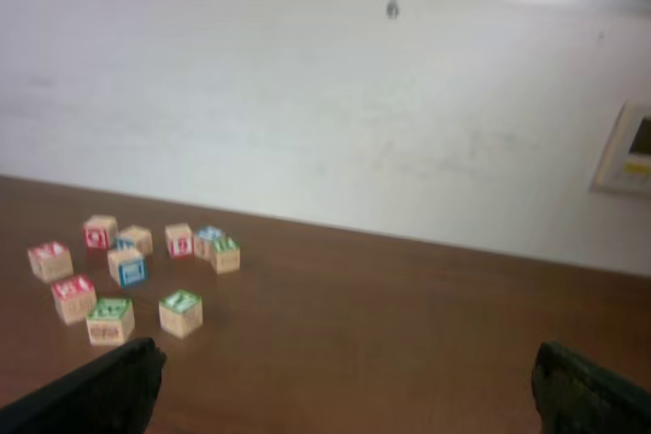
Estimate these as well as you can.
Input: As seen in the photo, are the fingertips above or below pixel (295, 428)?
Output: above
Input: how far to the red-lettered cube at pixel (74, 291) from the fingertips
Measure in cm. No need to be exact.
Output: 40
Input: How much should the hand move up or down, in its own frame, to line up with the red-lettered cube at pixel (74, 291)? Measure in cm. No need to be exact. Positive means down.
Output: 16
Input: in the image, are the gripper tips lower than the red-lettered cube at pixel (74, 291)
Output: yes
